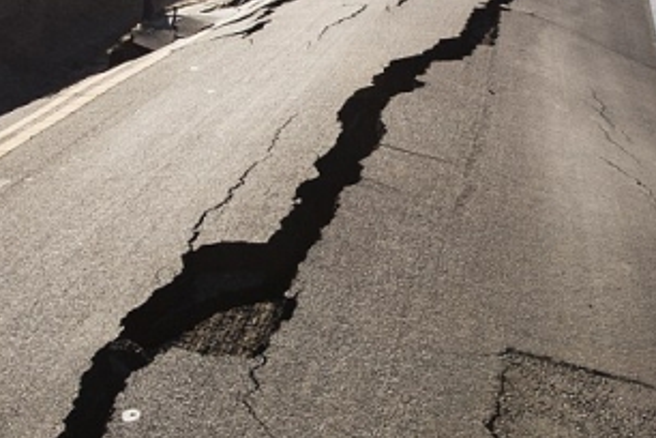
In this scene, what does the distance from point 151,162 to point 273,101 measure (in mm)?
1370

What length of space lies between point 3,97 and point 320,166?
7870 millimetres

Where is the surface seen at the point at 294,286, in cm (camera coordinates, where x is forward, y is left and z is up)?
(415, 16, -32)

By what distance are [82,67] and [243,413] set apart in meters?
10.6

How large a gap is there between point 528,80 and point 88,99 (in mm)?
3890

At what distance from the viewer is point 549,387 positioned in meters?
3.58

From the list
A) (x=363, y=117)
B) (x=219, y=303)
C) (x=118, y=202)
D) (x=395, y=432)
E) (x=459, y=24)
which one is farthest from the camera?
(x=459, y=24)

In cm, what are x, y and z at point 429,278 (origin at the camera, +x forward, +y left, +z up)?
(428, -53, -29)

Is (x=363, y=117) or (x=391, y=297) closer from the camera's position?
(x=391, y=297)

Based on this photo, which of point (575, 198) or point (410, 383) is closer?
point (410, 383)

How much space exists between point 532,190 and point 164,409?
2986 millimetres

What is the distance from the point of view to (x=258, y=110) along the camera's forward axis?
20.9 feet

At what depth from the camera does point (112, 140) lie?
595 centimetres

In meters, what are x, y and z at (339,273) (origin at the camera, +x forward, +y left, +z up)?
(4.26, -0.07, -0.26)

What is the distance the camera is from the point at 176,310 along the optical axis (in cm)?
396

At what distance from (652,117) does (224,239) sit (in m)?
4.60

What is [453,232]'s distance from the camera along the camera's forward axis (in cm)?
473

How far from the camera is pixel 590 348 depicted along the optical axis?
3.87 m

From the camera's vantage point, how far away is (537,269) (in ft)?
14.7

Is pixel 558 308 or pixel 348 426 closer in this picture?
pixel 348 426

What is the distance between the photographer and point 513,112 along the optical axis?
21.8ft

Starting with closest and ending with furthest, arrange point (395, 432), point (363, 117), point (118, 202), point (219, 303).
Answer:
point (395, 432), point (219, 303), point (118, 202), point (363, 117)

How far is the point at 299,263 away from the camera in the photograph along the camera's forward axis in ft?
14.2
